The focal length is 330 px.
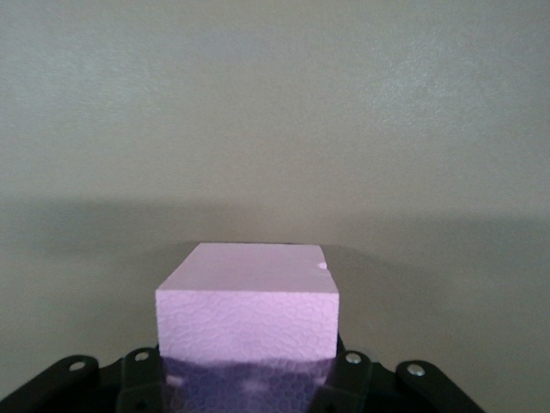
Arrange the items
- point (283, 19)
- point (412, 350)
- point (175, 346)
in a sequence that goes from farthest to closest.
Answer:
1. point (412, 350)
2. point (283, 19)
3. point (175, 346)

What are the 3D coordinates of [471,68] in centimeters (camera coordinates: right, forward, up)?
(10.0, 17.0, 7.3)

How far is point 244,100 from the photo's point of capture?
0.175 m

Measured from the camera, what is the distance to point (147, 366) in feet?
0.352

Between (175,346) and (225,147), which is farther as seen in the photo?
(225,147)

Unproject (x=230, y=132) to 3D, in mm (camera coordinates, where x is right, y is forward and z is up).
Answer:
(-25, 178, 42)

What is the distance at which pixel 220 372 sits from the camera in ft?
0.361

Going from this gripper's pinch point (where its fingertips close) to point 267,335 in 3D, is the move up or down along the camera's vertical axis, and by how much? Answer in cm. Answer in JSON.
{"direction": "up", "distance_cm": 2.1}

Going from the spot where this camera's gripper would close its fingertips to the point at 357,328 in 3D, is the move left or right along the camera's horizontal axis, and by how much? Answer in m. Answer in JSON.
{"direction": "right", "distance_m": 0.057}

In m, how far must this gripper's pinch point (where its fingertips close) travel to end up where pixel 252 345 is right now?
0.058

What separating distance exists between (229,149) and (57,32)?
0.107m

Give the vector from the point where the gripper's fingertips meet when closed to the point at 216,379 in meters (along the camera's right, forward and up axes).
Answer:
(-0.010, -0.054, 0.006)

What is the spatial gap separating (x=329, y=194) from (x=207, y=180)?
6.7 cm

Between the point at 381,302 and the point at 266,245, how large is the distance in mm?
78

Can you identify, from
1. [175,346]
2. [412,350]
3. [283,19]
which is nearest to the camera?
[175,346]

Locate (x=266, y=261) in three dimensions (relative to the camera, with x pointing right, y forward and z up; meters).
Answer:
(-0.005, 0.141, -0.022)

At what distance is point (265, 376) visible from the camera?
11.0 cm

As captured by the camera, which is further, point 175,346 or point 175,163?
point 175,163

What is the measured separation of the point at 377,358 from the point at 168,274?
13.3 centimetres

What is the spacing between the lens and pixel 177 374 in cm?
11.1

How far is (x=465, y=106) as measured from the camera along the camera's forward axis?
174mm

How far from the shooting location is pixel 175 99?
17.6 centimetres

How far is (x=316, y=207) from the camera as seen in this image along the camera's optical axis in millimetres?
183

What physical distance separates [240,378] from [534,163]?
0.184 meters

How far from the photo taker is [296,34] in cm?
16.9

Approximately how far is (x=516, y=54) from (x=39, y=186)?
26.5 cm
